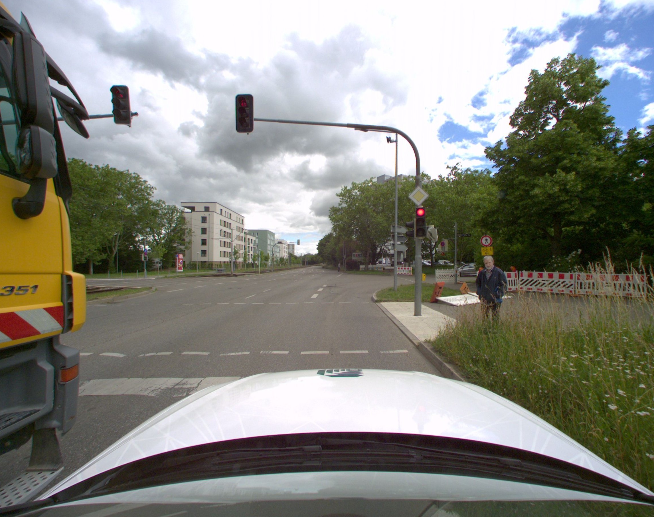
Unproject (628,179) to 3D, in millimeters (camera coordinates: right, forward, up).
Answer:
(13614, 12121, 3497)

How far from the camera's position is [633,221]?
12.0 meters

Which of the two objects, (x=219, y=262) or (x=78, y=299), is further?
(x=219, y=262)

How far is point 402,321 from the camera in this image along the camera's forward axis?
7.10m

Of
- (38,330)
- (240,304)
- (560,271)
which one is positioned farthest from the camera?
(560,271)

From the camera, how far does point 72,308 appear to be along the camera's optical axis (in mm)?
1812

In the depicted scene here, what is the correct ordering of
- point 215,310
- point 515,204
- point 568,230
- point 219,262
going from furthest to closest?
point 219,262 > point 568,230 > point 515,204 > point 215,310

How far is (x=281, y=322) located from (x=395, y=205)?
920 centimetres

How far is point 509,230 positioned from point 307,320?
695 inches

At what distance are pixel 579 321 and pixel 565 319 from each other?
0.57 m

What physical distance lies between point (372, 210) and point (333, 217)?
5727 millimetres

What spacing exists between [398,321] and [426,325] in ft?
2.66

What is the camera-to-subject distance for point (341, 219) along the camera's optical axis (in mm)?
42180

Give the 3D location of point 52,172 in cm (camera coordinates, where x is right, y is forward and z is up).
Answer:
(-137, 143, 42)

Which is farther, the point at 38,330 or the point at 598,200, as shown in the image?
the point at 598,200

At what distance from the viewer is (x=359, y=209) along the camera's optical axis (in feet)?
136

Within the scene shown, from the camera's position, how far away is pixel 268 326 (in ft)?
22.7

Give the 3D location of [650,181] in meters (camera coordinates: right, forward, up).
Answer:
(14.50, 12.00, 3.37)

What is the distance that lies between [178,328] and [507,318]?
23.2 feet

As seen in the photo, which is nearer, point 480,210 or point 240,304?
point 240,304

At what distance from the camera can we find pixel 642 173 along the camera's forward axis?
35.9 ft

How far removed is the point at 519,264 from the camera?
54.0 ft

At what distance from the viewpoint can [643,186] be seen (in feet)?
35.4
